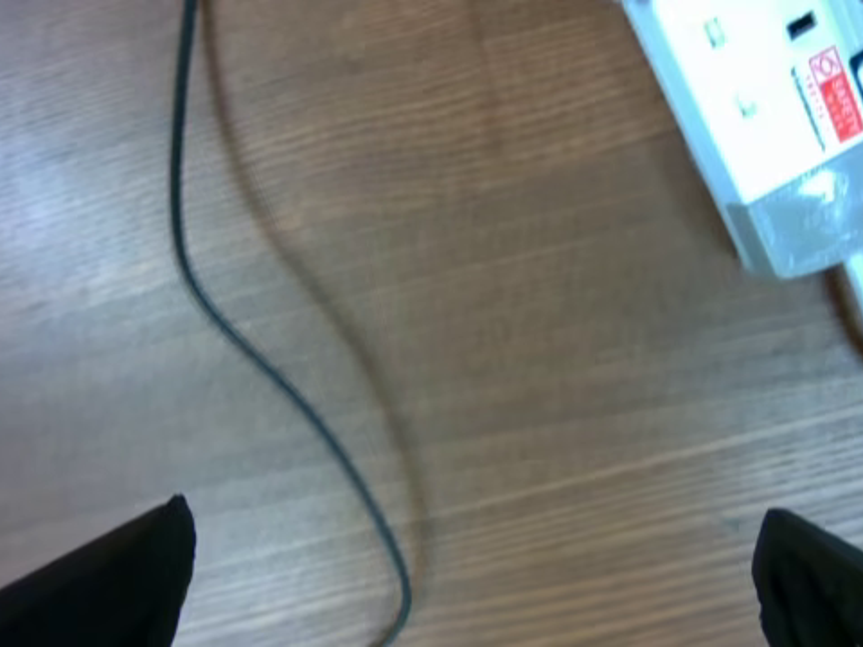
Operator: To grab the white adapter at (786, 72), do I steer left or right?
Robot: right
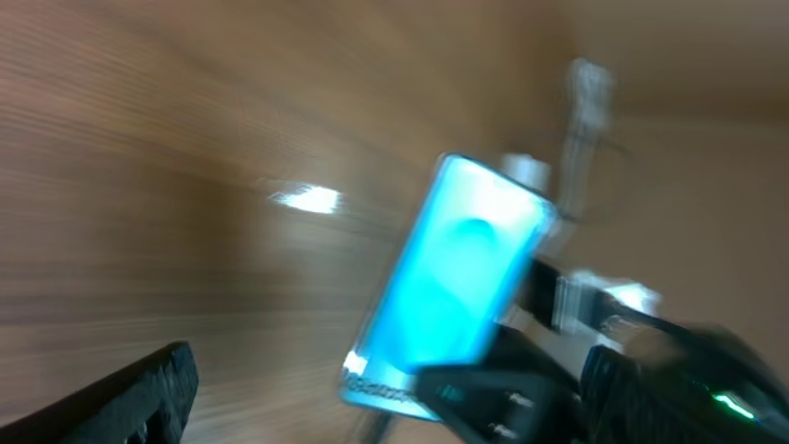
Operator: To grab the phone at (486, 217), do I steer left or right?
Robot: right
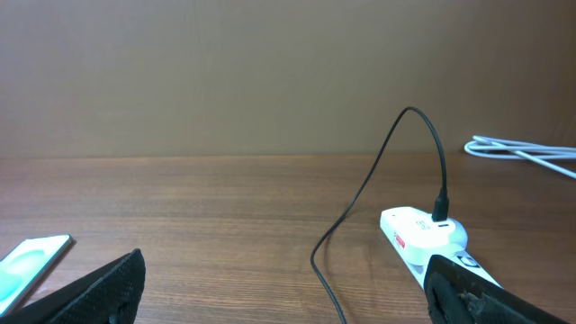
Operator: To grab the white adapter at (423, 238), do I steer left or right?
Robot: right
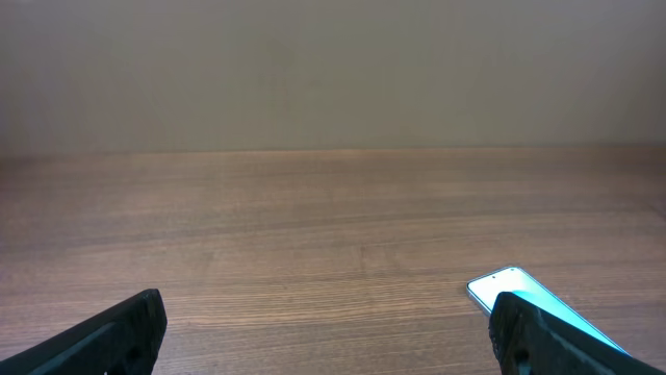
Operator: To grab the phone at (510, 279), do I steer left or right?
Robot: right
